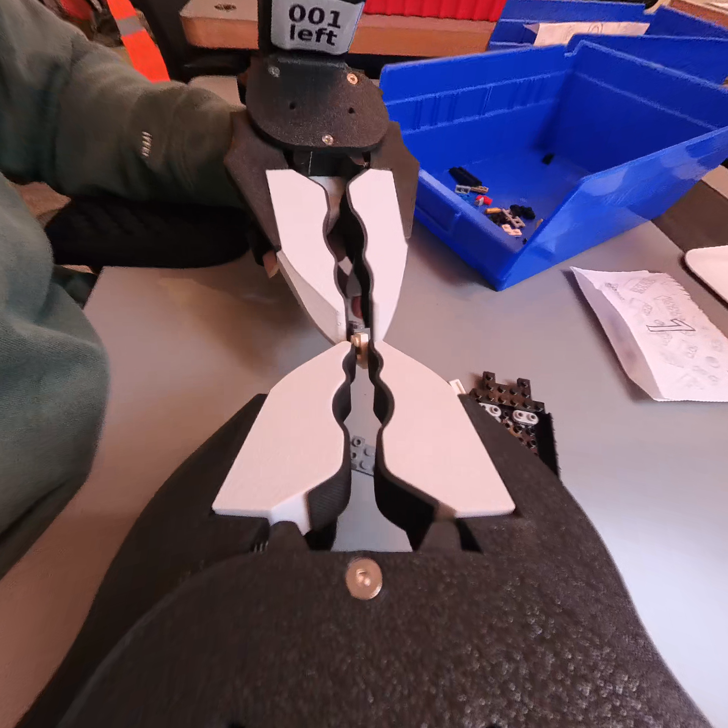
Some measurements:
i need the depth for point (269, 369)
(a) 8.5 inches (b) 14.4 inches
(a) 8.5 inches
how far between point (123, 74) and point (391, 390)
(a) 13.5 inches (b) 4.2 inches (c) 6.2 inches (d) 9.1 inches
(a) 13.5 inches
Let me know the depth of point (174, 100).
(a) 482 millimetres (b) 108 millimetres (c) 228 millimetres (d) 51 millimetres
(c) 228 millimetres
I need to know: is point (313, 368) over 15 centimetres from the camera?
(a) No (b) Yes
(a) No
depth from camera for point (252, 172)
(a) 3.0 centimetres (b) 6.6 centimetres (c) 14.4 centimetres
(c) 14.4 centimetres
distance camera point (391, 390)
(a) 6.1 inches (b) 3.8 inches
(b) 3.8 inches
